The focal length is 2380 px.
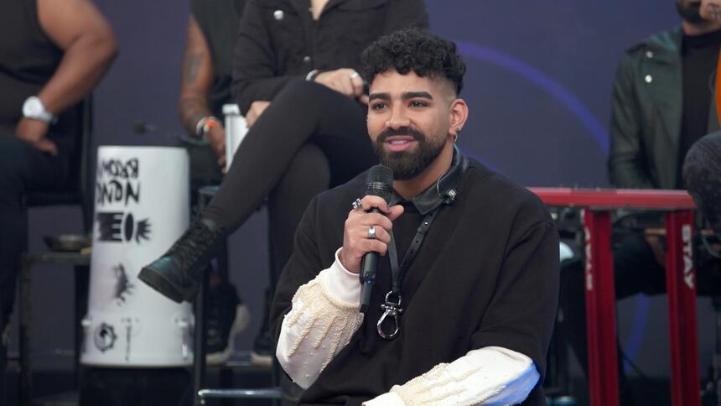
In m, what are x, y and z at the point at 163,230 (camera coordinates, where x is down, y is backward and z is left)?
(0.09, -7.70, 0.64)

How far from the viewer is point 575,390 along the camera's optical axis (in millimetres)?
9617

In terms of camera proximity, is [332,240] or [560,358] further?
[560,358]

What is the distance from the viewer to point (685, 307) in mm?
6691

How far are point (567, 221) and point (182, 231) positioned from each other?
156 centimetres

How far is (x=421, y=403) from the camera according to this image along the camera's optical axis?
4223mm

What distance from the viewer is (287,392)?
6.26m

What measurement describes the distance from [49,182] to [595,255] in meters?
2.50

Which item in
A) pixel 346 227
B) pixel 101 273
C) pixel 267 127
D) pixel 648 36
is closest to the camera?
pixel 346 227

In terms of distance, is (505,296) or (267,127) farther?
(267,127)

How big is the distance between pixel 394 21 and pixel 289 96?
81 cm

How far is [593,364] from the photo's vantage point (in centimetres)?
658

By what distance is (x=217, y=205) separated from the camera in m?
6.30

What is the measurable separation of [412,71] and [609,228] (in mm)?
2057

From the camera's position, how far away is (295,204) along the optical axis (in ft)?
20.9

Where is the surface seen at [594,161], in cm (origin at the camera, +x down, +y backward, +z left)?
(-17, -974, -96)

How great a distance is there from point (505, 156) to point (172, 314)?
2.53 metres

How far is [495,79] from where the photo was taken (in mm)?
9844

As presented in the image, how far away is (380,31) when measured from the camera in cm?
718

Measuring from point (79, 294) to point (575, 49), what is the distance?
233 centimetres

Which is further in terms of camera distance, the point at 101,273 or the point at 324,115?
the point at 101,273

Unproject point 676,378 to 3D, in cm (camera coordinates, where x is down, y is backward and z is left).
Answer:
(48, -650, -86)

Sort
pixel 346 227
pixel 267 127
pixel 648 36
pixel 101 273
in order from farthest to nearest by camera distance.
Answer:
pixel 648 36
pixel 101 273
pixel 267 127
pixel 346 227
